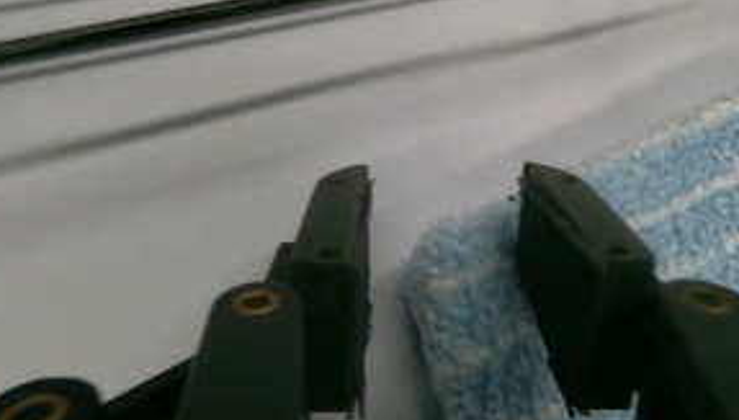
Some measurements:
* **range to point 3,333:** 102 millimetres
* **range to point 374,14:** 141 millimetres
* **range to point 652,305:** 69 millimetres
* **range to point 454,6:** 147 millimetres
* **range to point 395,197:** 125 millimetres
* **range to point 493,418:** 86 millimetres
